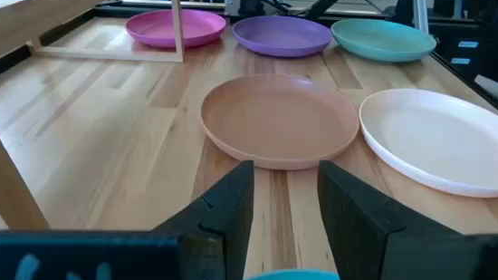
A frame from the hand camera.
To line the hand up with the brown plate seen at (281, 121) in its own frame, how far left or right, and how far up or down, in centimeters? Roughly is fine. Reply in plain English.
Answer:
In the gripper's own frame, pointing the fingers straight at the brown plate seen at (281, 121) calls for a shift of 1 cm to the right and 7 cm down.
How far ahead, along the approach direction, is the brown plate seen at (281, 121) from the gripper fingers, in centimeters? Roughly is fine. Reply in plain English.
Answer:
The fingertips would draw even with the brown plate seen at (281, 121) after a forward move of 25 cm.
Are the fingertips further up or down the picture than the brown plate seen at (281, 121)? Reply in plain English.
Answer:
The fingertips are further down in the picture.
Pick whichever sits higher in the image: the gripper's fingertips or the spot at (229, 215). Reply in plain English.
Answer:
In the image, the gripper's fingertips appear higher than the spot at (229, 215).
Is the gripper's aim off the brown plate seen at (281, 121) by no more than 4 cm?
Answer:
no
